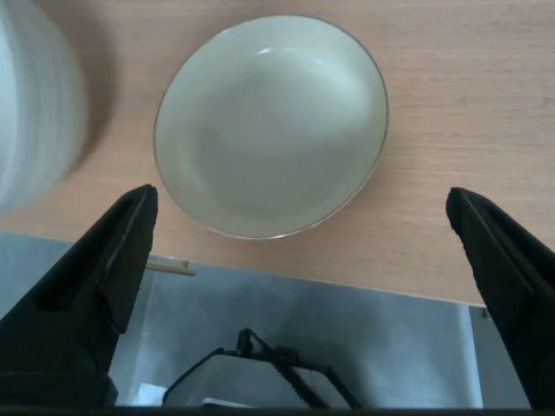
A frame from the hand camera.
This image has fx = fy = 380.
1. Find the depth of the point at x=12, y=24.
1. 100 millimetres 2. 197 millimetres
2
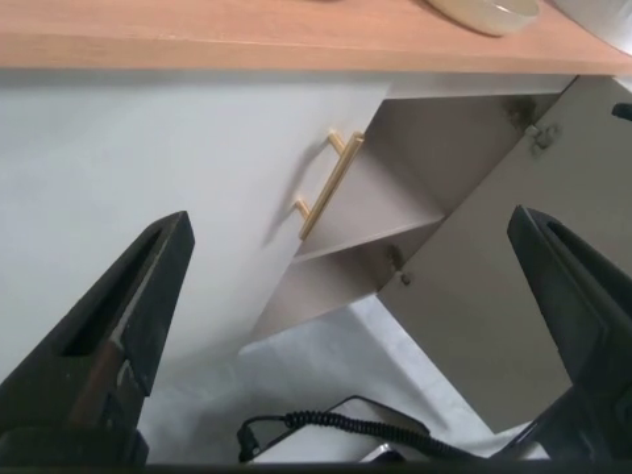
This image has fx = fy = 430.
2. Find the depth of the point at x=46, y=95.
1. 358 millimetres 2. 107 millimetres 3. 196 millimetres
3
